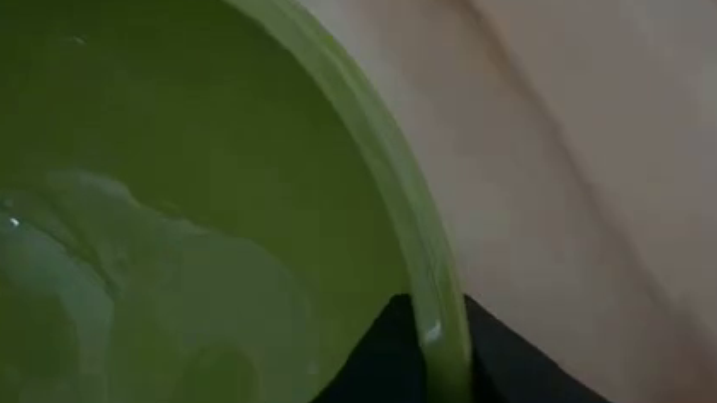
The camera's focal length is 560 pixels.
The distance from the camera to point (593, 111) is 19.0 centimetres.
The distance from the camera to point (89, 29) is 15.0 centimetres.
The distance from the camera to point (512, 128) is 19.6 centimetres.
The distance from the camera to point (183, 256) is 16.9 centimetres.
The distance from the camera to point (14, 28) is 15.1 centimetres.
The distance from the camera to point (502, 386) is 6.6 centimetres.
